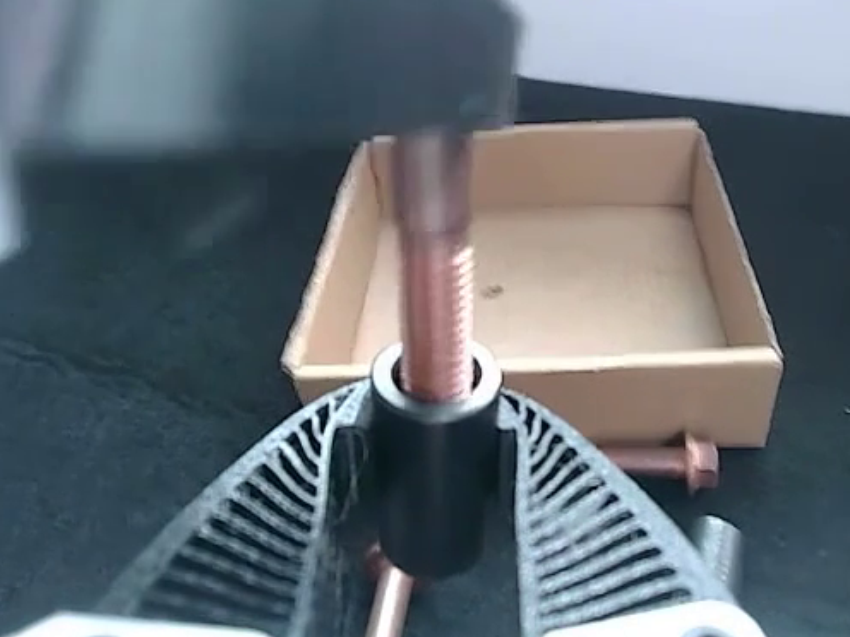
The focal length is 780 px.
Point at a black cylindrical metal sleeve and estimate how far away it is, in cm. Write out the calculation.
Location: (434, 449)
Edges: (371, 460), (496, 463)
Span in the image = sqrt((496 - 371)^2 + (463 - 460)^2) = 125 px
Actual span: about 1.9 cm
Distance from the camera = focal length * actual span / span in the image = 780 * 1.9 / 125 = 11.9 cm
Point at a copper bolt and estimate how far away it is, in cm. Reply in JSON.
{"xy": [693, 461], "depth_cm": 24.7}
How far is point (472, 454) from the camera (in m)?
0.116
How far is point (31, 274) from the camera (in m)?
0.382
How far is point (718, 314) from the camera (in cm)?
30.5
